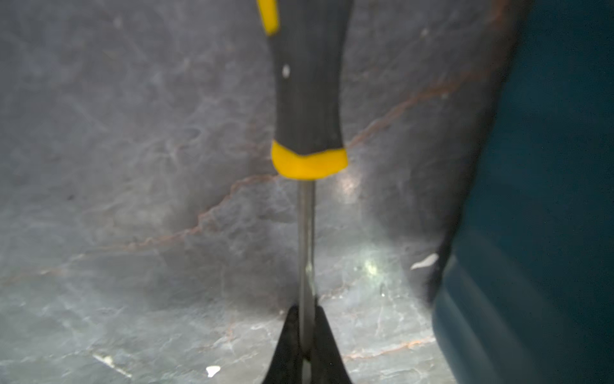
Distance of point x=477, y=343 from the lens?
Approximately 2.5 inches
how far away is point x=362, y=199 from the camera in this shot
Approximately 2.8 inches
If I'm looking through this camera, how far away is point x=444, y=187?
Approximately 2.8 inches
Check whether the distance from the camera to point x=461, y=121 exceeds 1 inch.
Yes
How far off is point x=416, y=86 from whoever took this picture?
Approximately 2.1 inches
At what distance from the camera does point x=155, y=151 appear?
Approximately 2.1 inches
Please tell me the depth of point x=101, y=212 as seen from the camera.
Approximately 2.4 inches
